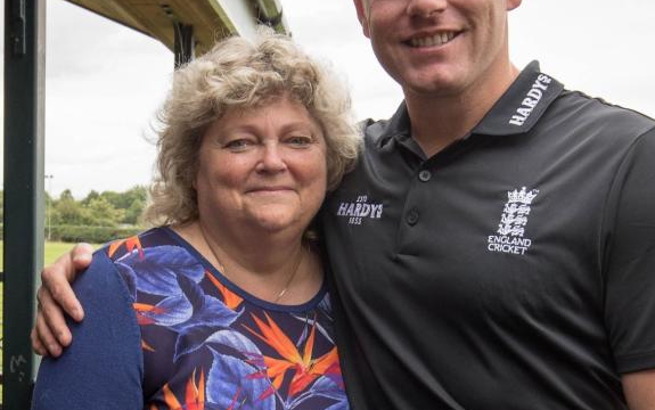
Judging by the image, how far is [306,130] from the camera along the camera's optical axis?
77.1 inches

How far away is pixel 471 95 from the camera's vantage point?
1.79 metres

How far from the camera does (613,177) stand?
1434 mm

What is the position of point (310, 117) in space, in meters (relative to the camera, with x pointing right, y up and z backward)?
(-0.05, 0.24, -1.99)

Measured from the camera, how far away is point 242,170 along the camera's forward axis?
1.87 metres

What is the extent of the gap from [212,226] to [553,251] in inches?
36.1

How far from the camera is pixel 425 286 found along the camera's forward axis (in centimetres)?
166

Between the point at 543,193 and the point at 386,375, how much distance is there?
1.88ft

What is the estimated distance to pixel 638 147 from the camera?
56.2 inches

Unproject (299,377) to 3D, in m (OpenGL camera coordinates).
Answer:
(-0.07, -0.43, -1.81)

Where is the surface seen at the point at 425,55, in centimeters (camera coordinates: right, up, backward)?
(25, 38, -177)

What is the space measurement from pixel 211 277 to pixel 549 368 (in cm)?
86

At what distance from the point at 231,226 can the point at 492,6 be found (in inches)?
34.6

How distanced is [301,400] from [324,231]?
51 centimetres

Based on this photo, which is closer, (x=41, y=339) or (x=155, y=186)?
(x=41, y=339)

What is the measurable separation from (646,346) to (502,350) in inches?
12.8

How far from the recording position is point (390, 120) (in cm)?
219

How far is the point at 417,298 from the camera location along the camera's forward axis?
169 cm

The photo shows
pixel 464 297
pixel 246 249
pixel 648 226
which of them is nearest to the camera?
pixel 648 226

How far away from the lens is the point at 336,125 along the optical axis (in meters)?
2.01

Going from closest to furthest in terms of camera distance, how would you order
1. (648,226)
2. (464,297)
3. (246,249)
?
1. (648,226)
2. (464,297)
3. (246,249)

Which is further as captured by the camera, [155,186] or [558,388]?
[155,186]

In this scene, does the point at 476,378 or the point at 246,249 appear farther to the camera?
the point at 246,249
